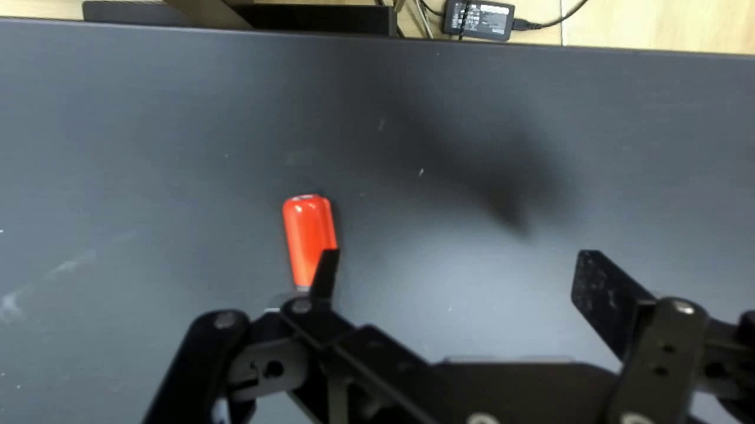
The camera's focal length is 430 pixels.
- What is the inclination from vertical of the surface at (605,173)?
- 90 degrees
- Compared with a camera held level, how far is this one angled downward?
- 77 degrees
